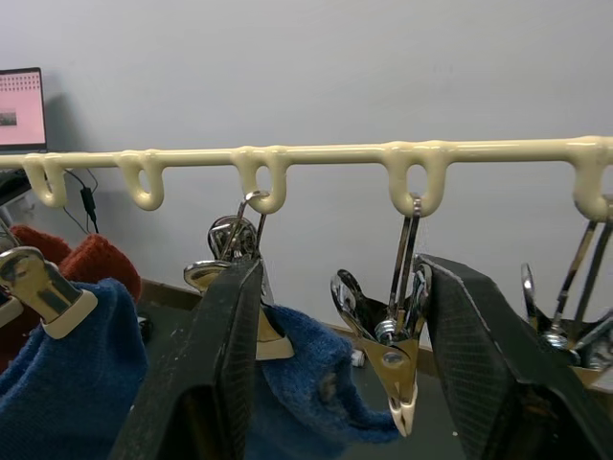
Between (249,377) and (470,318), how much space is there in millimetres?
48

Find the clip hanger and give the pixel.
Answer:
(402, 152)

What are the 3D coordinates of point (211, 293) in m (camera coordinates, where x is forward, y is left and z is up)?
(0.079, 0.020, -0.014)

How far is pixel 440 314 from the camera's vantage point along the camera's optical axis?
0.293ft

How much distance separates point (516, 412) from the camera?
0.201ft

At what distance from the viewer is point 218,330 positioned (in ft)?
0.225

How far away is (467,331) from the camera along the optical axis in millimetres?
74

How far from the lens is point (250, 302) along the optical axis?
85 mm

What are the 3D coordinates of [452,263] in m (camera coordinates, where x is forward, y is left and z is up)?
(0.093, -0.036, -0.008)

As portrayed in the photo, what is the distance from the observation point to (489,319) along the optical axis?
0.227ft

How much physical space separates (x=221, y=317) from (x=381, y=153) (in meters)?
0.072

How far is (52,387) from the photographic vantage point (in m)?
0.125

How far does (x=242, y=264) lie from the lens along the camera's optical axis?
3.75 inches

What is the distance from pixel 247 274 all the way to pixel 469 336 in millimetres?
49
